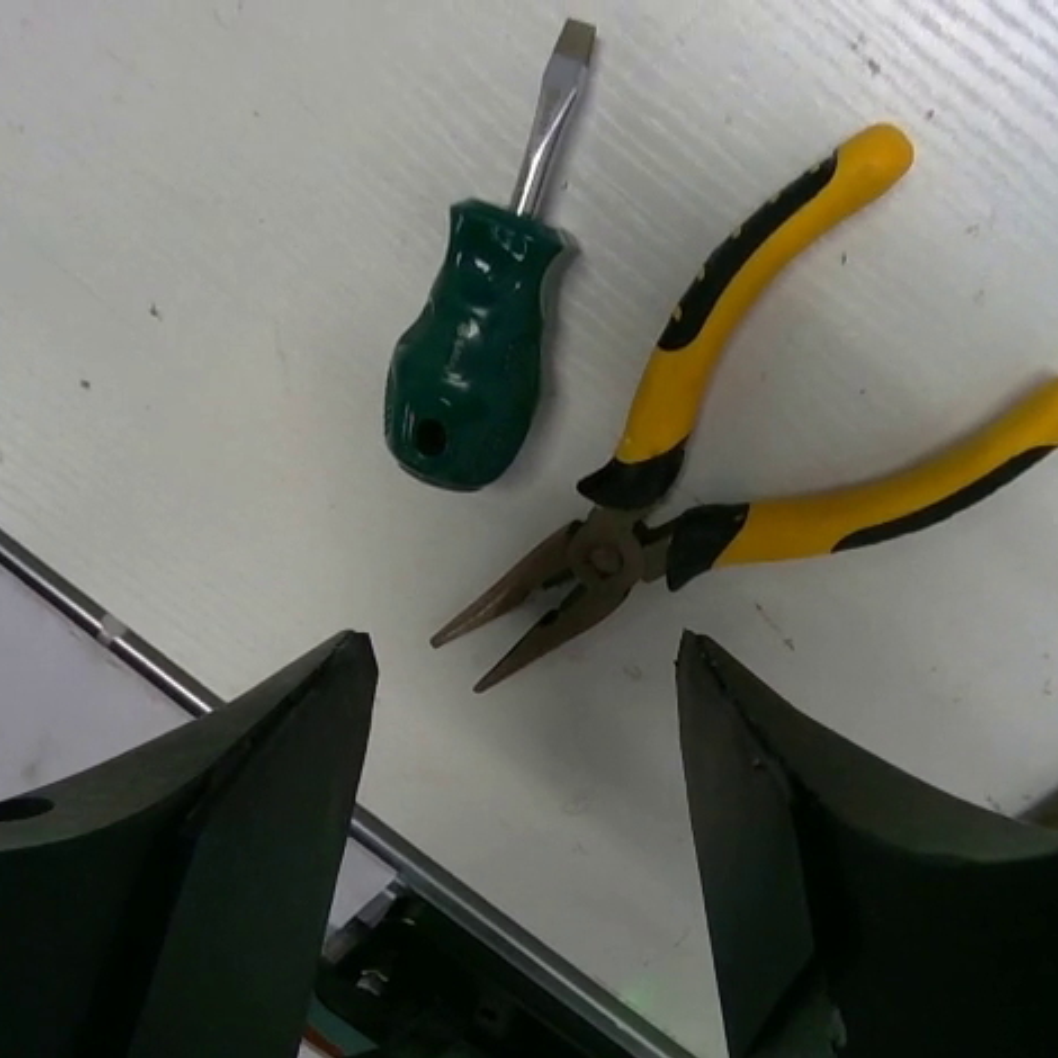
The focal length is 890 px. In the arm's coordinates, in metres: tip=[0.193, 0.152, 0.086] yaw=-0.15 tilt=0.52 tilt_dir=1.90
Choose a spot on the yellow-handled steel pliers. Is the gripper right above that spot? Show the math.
Yellow-handled steel pliers: at (608, 552)
Where the gripper would land: (605, 513)
Gap right in the image: about 0.001 m
Gap up in the image: about -0.010 m
Image right, in the arm's axes = (cos(yaw), sin(yaw)) = (cos(-0.15), sin(-0.15)) = (0.989, -0.149)
Image up, in the arm's axes = (-sin(yaw), cos(yaw)) = (0.149, 0.989)
Move = gap right * image right + gap up * image up = 0.001 * (0.989, -0.149) + (-0.010) * (0.149, 0.989) = (-0.001, -0.010) m
Target = tip + move = (0.193, 0.152) + (-0.001, -0.010) = (0.192, 0.142) m
Length of the move = sqrt((-0.001)^2 + (-0.010)^2) = 0.010 m
Lined up (within 0.02 m)? 0.010 < 0.02, so yes
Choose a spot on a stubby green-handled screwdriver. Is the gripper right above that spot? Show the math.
Stubby green-handled screwdriver: at (462, 388)
Where the gripper would land: (605, 513)
Gap right in the image: about -0.026 m
Gap up in the image: about 0.032 m
Image right, in the arm's axes = (cos(yaw), sin(yaw)) = (cos(-0.15), sin(-0.15)) = (0.989, -0.149)
Image up, in the arm's axes = (-sin(yaw), cos(yaw)) = (0.149, 0.989)
Move = gap right * image right + gap up * image up = -0.026 * (0.989, -0.149) + 0.032 * (0.149, 0.989) = (-0.021, 0.036) m
Target = tip + move = (0.193, 0.152) + (-0.021, 0.036) = (0.172, 0.188) m
Length of the move = sqrt((-0.021)^2 + 0.036^2) = 0.042 m
Lined up (within 0.02 m)? 0.042 >= 0.02, so no
